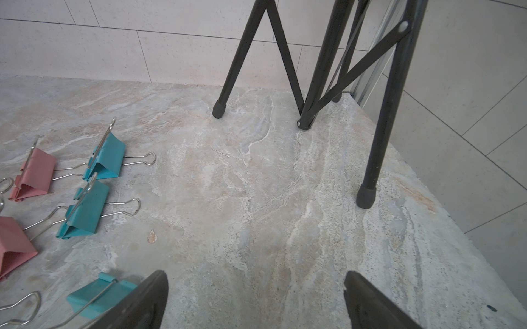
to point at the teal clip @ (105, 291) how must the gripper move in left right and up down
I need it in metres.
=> 0.11 m left, 0.04 m down
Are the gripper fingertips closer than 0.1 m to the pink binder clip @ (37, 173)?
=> no
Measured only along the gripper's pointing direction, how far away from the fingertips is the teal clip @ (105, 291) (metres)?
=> 0.02 m
